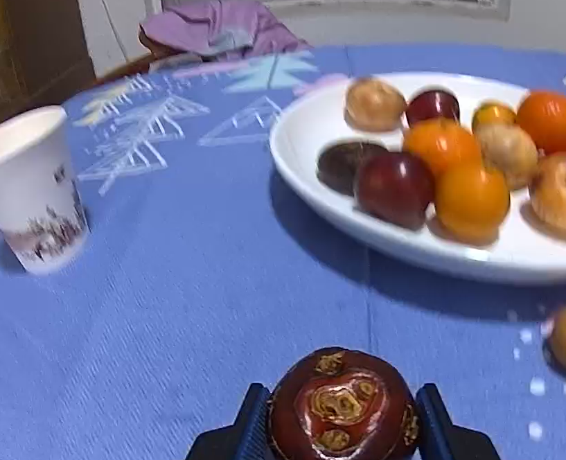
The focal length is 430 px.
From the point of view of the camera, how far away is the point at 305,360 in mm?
118

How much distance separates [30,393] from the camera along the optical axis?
16.4cm

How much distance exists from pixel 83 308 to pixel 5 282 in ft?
0.259

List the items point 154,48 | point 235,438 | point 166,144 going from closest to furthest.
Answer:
point 235,438 < point 166,144 < point 154,48

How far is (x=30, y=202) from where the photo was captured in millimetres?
209

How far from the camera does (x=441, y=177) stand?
197 mm

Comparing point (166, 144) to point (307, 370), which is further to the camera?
point (166, 144)

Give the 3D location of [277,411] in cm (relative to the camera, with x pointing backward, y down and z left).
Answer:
(-10.7, 4.8, 0.2)

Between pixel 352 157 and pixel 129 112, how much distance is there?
30.2 centimetres

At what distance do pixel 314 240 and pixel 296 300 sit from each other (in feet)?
0.144

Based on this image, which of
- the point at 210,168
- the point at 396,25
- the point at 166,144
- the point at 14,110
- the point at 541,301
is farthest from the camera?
the point at 396,25

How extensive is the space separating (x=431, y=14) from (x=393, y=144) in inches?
46.16

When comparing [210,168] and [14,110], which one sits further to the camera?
[14,110]

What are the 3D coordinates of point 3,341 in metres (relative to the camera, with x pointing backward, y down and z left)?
(-0.191, 0.053, 0.156)

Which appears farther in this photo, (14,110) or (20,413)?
(14,110)

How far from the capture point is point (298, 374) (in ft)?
0.373

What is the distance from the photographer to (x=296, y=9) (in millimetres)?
1240

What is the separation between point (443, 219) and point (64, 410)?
0.641 ft

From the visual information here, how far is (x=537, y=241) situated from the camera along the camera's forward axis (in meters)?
0.196

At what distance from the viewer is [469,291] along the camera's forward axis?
7.32 inches

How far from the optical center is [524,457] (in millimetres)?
118

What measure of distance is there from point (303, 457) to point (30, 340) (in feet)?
0.551

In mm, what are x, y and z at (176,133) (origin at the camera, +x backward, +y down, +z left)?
(-369, -88, 96)
